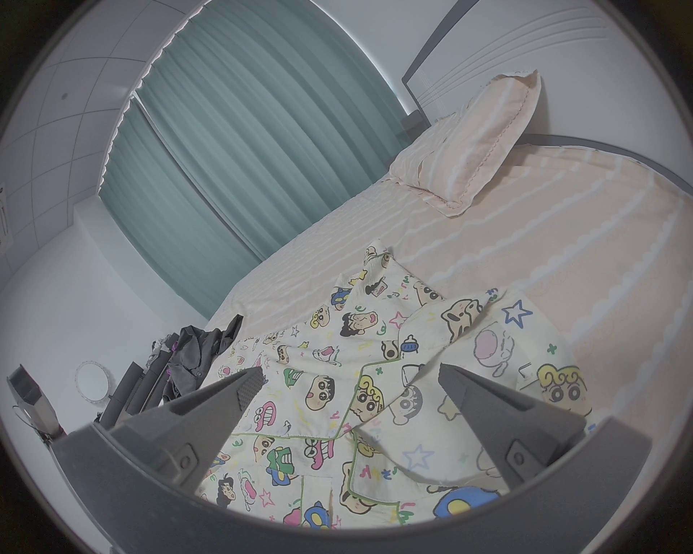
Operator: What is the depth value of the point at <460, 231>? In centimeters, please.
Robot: 28 cm
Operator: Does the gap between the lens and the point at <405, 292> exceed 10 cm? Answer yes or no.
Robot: yes
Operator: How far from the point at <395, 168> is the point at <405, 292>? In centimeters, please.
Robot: 68 cm
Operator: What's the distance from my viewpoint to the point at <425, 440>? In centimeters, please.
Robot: 11 cm
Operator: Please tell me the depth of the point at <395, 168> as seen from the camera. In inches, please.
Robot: 28 in
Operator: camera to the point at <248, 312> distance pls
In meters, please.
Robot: 0.67 m
